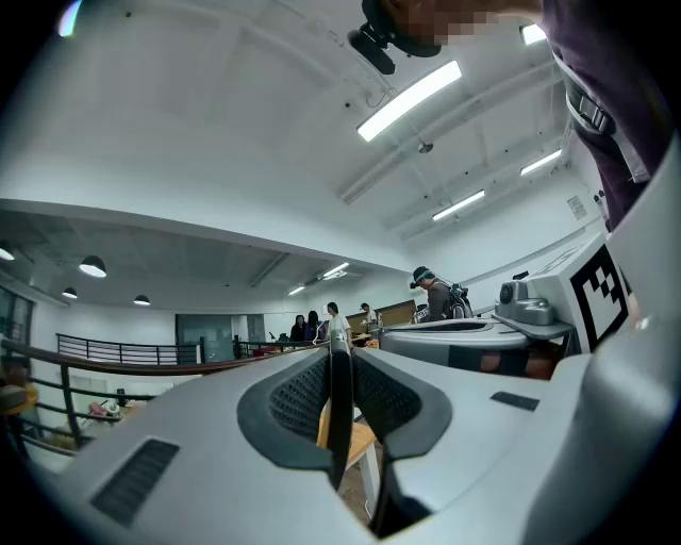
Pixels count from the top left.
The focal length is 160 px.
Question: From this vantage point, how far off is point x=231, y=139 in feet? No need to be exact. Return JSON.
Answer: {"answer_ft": 7}

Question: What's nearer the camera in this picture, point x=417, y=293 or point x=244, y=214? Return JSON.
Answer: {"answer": "point x=244, y=214"}

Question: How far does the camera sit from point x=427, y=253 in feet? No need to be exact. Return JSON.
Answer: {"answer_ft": 18}

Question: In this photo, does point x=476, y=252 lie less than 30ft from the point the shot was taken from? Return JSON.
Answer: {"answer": true}

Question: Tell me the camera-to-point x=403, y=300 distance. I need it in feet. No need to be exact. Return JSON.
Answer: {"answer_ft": 19}

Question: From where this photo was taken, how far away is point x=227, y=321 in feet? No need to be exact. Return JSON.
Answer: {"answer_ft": 21}

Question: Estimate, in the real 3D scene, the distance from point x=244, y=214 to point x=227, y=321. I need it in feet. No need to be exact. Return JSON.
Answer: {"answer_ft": 23}

